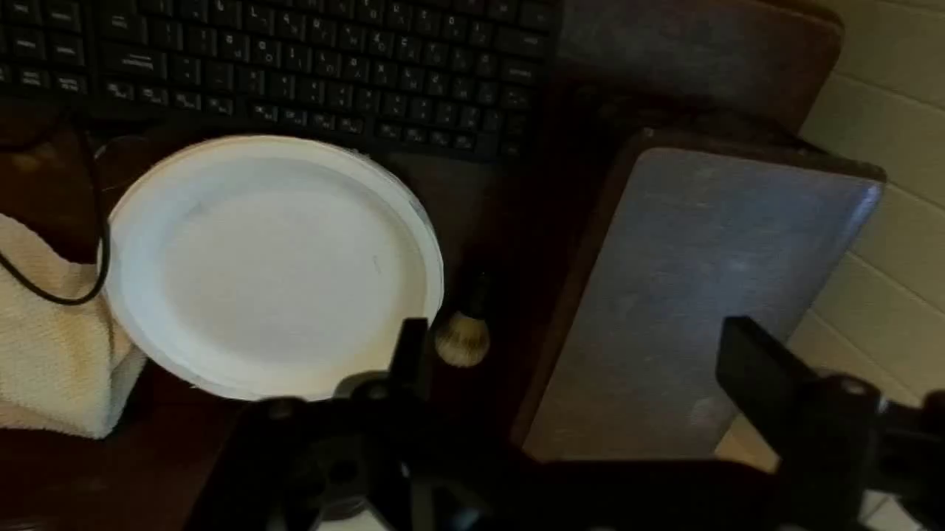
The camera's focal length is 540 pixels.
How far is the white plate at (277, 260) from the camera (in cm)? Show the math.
Actual size ≈ 23.4 cm
Opposite edges: (111, 268), (442, 268)
Size in pixels = 442 - 111 = 331 px
Distance from the camera = focal length · actual size / size in pixels = 540 · 23.4 / 331 = 38.2 cm
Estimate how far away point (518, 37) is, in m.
0.39
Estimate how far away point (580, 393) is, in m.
0.48
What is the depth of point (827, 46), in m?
0.48
